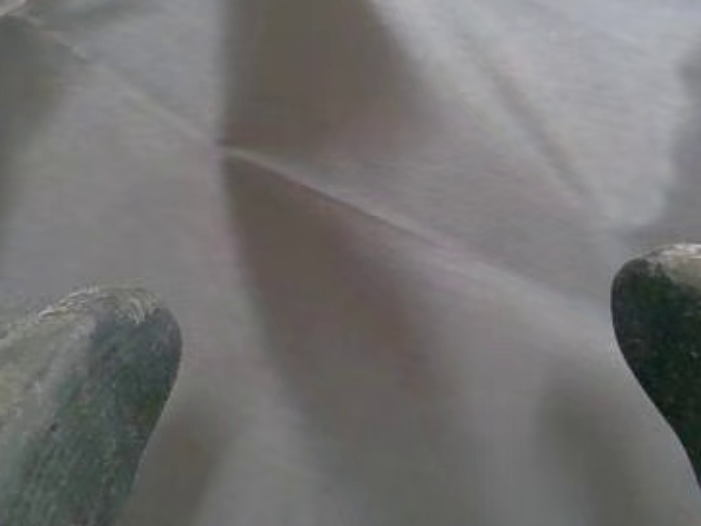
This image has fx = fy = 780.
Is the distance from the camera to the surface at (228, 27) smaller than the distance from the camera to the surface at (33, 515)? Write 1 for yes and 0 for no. 0
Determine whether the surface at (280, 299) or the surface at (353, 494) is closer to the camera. The surface at (353, 494).
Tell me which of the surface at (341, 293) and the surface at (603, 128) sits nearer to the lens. The surface at (341, 293).
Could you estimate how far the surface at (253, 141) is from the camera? ~22.9 cm.
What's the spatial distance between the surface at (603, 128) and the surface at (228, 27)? ~12.6 cm.
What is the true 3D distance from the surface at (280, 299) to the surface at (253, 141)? ~5.9 cm.
